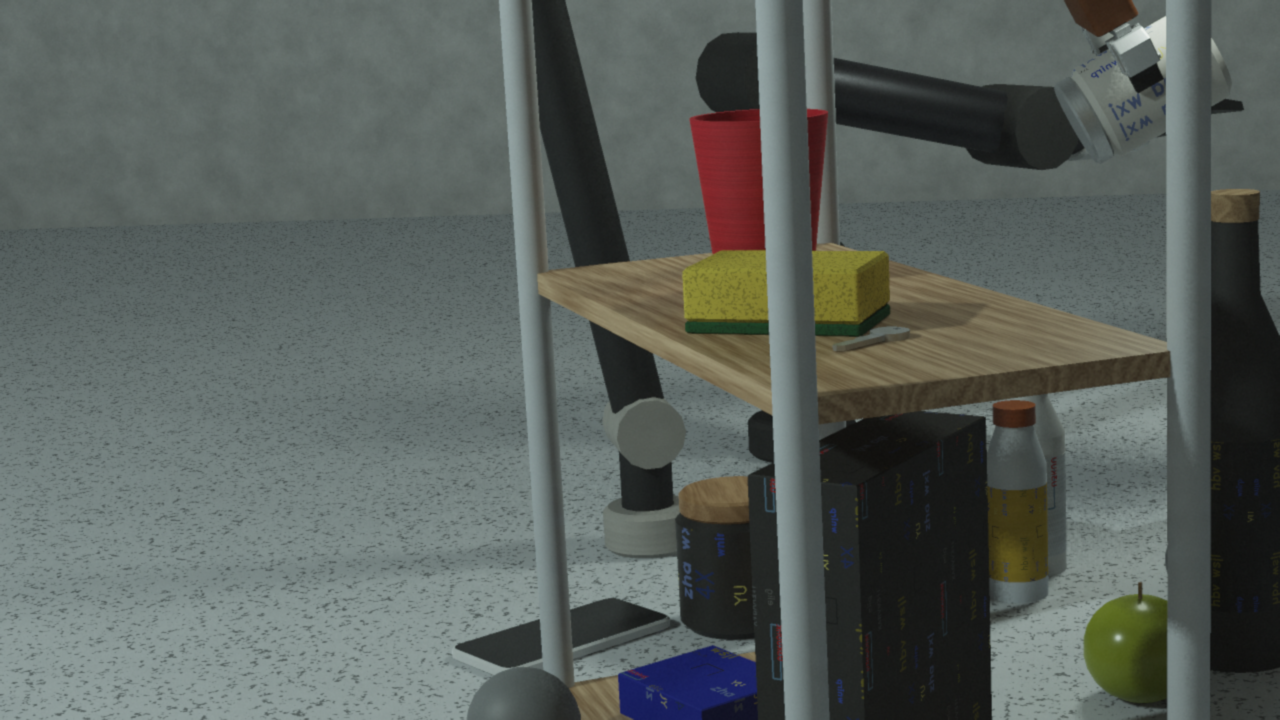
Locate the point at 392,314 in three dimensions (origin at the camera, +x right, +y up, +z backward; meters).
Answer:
(-0.331, 0.061, -2.761)

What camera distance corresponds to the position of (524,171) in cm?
124.1

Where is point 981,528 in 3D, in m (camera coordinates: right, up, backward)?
(0.185, -0.091, -1.117)

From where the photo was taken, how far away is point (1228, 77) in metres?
1.626

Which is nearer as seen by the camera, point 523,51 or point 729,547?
point 523,51

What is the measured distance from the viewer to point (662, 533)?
1.608 metres

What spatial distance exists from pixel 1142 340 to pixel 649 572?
26.72 inches

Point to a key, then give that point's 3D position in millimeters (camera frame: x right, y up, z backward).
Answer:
(874, 338), at (112, 10, -987)

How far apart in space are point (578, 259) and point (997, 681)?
47.5 cm

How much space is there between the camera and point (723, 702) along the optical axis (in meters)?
1.197

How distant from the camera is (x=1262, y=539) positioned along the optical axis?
4.229 ft

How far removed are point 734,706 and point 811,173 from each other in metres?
0.313

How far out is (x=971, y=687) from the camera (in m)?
1.120

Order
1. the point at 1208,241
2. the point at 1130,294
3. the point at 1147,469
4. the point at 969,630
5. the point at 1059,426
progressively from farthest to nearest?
the point at 1130,294, the point at 1147,469, the point at 1059,426, the point at 969,630, the point at 1208,241

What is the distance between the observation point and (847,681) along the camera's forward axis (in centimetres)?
101.2

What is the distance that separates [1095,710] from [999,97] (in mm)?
779

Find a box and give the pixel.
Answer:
(691,688)

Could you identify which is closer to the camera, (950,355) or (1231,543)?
(950,355)

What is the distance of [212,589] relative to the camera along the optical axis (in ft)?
5.237
